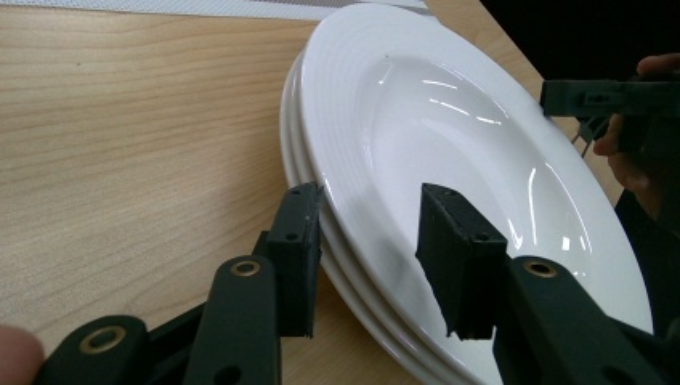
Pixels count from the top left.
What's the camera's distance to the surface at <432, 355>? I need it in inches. 3.7
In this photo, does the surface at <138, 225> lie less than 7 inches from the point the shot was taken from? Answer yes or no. yes
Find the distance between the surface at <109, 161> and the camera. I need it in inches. 5.0
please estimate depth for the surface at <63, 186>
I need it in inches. 4.6
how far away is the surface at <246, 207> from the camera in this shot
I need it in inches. 5.8
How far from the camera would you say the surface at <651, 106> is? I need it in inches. 8.3
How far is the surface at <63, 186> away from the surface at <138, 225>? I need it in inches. 1.0
